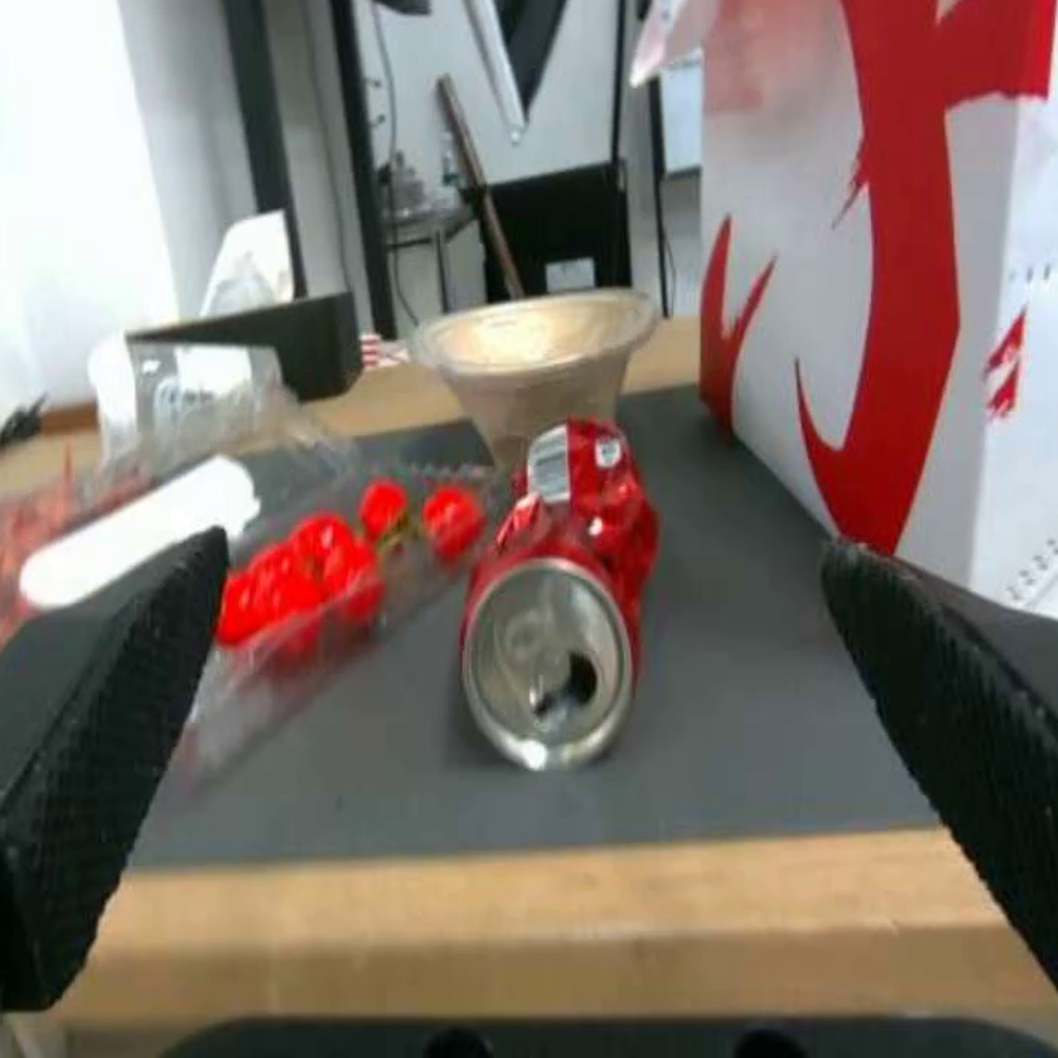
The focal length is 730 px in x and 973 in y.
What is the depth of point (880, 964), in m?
0.174
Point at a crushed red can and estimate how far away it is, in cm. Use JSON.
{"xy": [555, 591], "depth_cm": 22.3}
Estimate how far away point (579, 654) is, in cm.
22.7
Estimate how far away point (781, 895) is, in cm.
18.4
